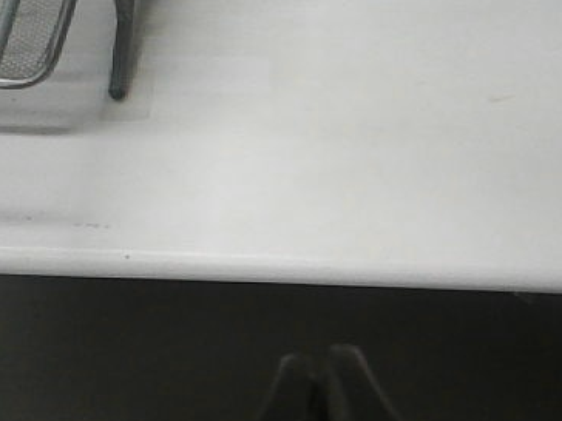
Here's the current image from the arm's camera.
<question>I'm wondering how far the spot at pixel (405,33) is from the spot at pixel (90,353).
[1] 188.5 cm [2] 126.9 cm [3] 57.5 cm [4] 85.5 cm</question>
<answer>[4]</answer>
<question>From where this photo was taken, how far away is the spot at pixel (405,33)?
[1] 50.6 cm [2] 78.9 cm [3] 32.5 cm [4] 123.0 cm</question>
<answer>[1]</answer>
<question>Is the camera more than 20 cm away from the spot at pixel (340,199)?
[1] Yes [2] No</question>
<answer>[1]</answer>
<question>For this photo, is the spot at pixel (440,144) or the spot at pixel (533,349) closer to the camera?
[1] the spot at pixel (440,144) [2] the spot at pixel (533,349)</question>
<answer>[1]</answer>
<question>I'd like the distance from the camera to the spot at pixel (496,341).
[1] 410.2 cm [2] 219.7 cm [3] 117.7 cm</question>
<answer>[3]</answer>
